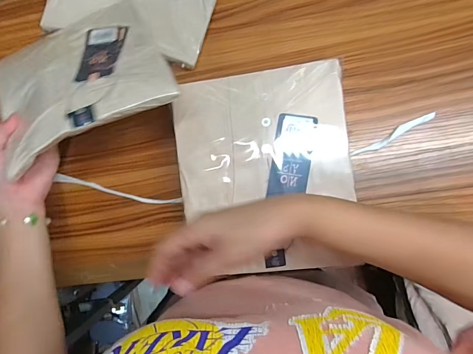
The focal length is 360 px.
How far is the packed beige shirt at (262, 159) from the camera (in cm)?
43.8
